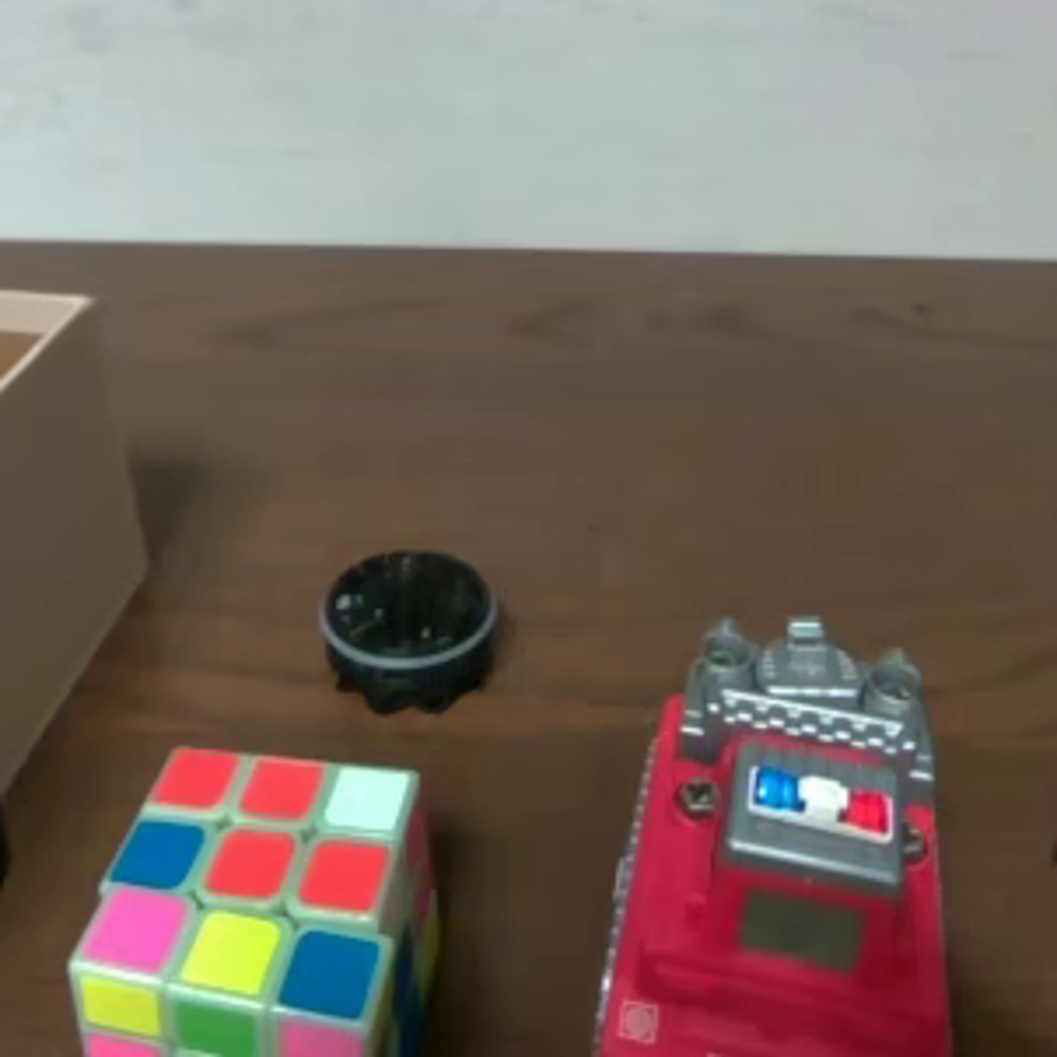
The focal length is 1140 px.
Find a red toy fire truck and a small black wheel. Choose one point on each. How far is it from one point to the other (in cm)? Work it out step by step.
Red toy fire truck: at (792, 869), depth ≈ 19.9 cm
Small black wheel: at (411, 628), depth ≈ 33.9 cm
Difference in the image plane ≈ 8.3 cm
Depth difference = 33.9 − 19.9 = 14.0 cm
Straight-line distance = √(difference in the image plane² + depth difference²) = √(8.3² + 14.0²) = 16.3 cm
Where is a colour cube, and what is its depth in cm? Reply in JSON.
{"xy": [267, 908], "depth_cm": 21.0}
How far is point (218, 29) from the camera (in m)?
0.564
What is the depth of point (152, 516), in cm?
40.9
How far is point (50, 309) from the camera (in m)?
0.336
